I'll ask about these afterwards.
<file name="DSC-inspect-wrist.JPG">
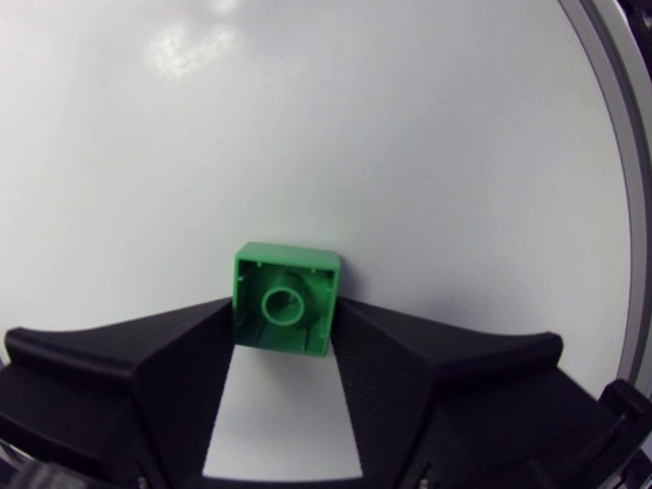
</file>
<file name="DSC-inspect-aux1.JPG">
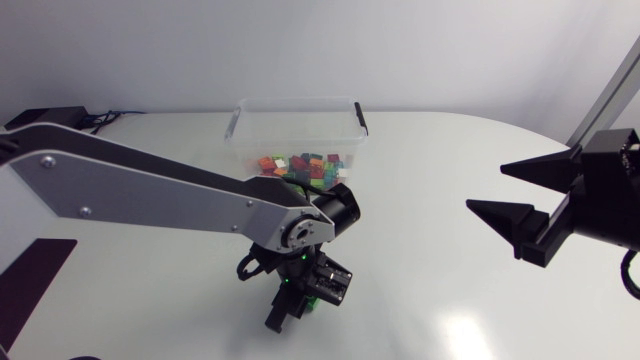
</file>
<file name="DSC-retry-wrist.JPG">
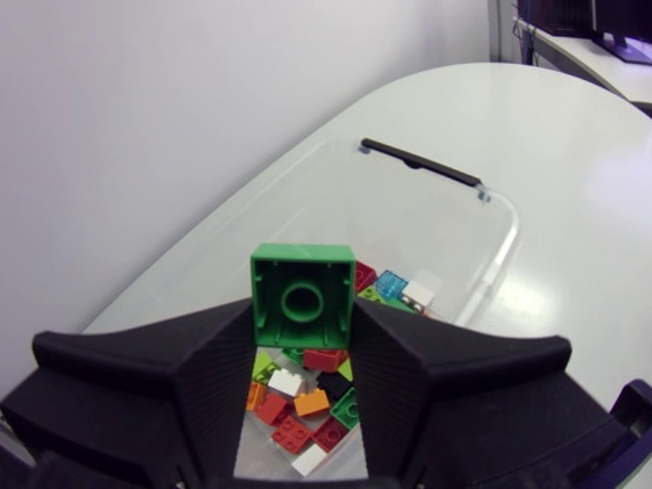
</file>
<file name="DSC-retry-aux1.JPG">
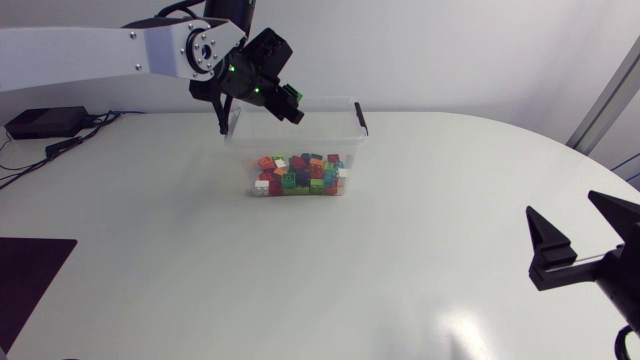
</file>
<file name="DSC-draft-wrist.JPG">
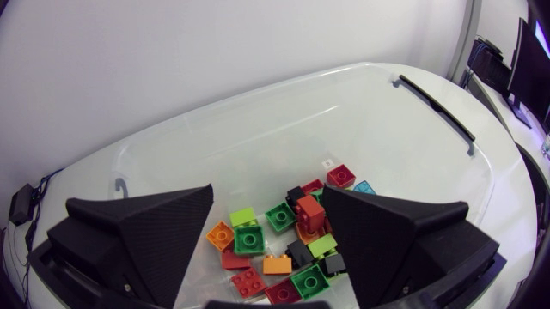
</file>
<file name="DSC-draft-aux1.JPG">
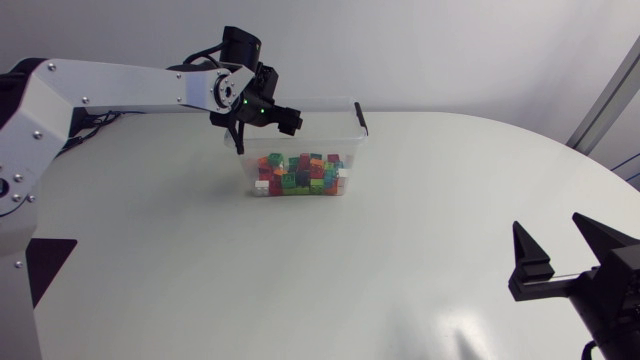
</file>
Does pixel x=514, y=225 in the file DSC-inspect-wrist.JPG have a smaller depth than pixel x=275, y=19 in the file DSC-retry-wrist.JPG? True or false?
True.
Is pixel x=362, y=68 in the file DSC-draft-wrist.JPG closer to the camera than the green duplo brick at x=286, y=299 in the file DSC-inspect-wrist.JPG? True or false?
False.
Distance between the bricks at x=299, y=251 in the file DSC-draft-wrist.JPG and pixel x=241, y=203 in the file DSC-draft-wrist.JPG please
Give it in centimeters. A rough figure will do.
9 cm.
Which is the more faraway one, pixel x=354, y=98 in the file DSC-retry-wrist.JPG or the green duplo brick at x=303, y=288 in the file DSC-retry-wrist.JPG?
Pixel x=354, y=98 in the file DSC-retry-wrist.JPG.
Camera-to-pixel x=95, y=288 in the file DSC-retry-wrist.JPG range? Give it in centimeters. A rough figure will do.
44 cm.
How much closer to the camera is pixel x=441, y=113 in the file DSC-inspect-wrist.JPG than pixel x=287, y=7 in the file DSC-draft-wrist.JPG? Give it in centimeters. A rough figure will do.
27 cm.
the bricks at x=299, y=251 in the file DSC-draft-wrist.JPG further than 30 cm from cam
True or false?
False.
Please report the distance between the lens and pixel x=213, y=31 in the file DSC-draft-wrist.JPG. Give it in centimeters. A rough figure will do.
35 cm.
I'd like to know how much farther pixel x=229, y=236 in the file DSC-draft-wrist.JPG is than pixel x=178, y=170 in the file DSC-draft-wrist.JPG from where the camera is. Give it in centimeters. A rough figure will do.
6 cm.
